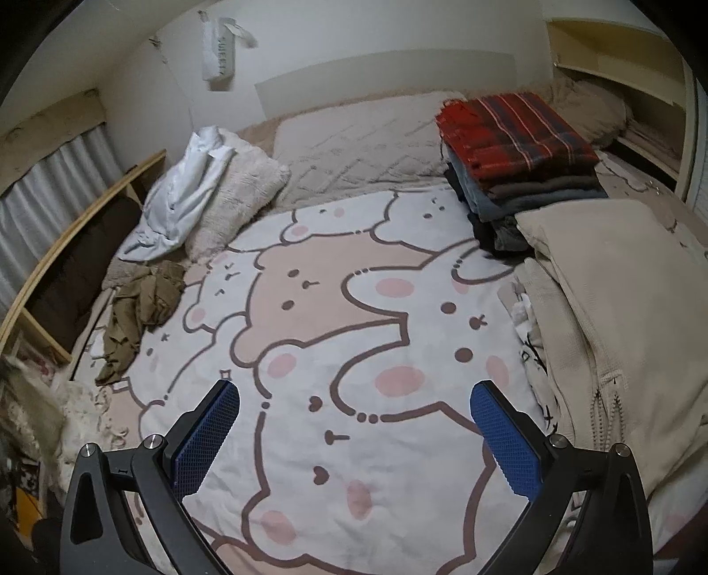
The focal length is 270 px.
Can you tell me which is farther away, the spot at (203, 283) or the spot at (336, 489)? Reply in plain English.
The spot at (203, 283) is more distant.
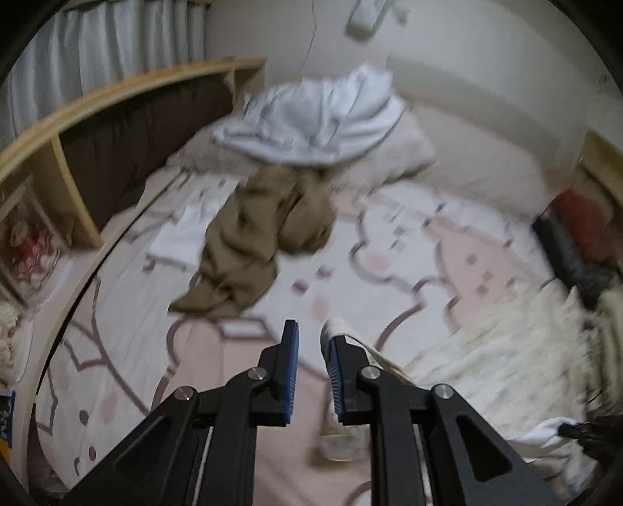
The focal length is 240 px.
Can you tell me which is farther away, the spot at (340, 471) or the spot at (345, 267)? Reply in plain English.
The spot at (345, 267) is more distant.
